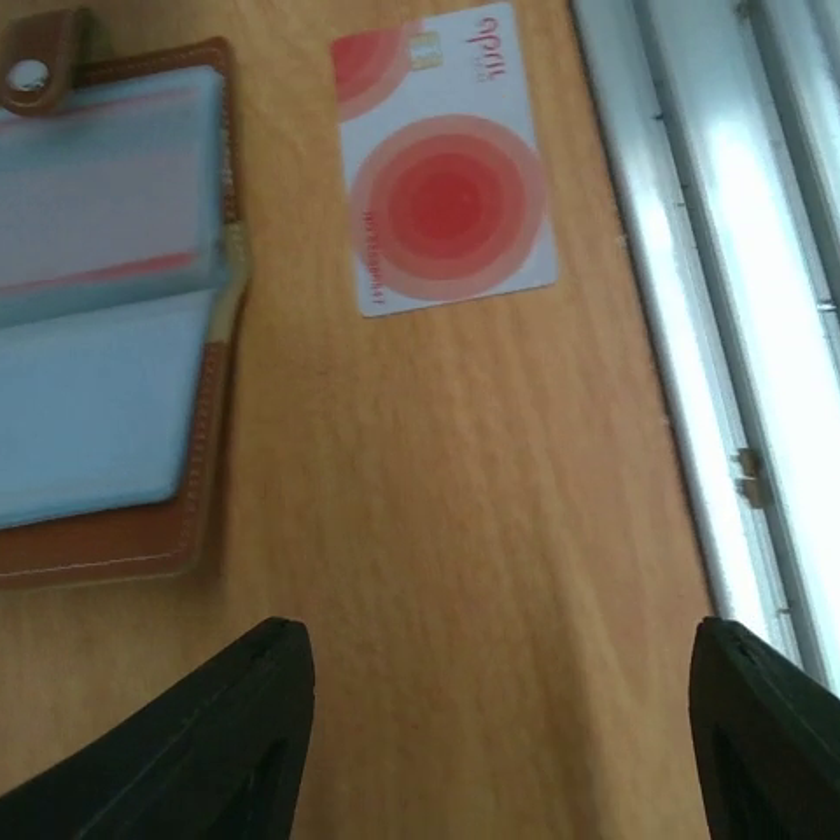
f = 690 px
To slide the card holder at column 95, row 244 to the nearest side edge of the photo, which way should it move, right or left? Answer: Left.
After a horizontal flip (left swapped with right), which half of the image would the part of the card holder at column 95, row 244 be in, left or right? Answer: Right.
